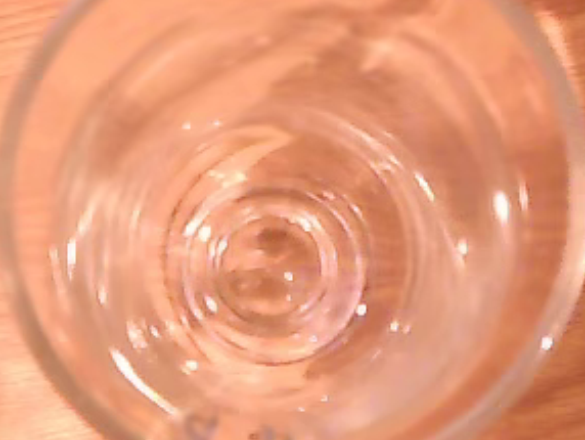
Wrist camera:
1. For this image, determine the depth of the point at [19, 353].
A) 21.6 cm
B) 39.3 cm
A
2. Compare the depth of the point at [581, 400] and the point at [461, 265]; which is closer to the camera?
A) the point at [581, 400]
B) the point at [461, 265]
B
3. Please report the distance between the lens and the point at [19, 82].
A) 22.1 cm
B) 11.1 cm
A
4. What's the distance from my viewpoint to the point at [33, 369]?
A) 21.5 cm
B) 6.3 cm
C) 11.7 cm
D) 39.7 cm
A
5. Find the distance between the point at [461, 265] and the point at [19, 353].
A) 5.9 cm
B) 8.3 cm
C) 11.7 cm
C
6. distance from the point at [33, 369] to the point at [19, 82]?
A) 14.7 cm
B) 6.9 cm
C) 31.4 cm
B
